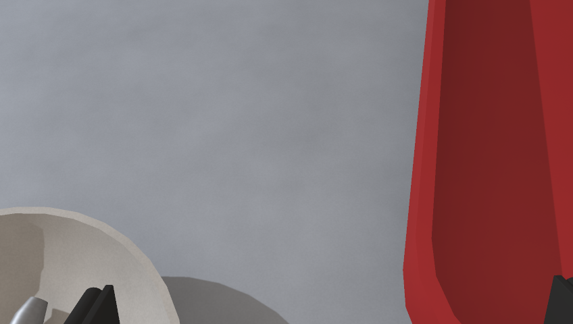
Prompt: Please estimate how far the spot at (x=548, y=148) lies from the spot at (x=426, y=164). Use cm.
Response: About 7.7 cm.

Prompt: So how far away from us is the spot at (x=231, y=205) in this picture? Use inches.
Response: About 8.2 in.

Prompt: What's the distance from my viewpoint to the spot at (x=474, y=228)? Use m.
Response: About 0.192 m.

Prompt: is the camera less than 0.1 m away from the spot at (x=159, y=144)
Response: Nope.

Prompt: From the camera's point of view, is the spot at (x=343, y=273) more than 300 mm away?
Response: Nope.

